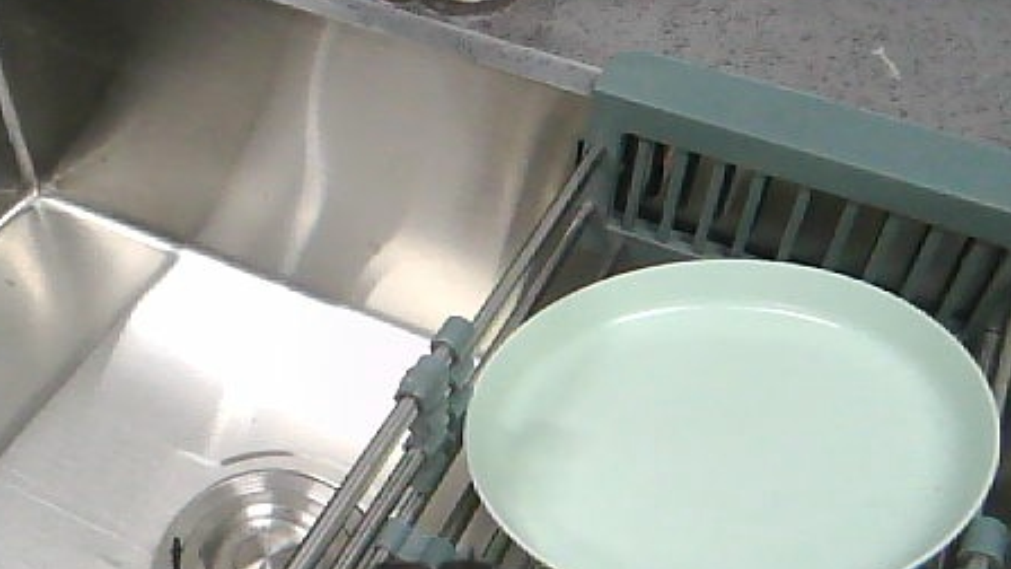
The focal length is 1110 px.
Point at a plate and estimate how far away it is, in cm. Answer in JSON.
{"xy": [725, 443], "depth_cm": 41.7}
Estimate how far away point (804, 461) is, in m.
0.403
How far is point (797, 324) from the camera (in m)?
0.450
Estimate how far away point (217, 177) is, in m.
0.635
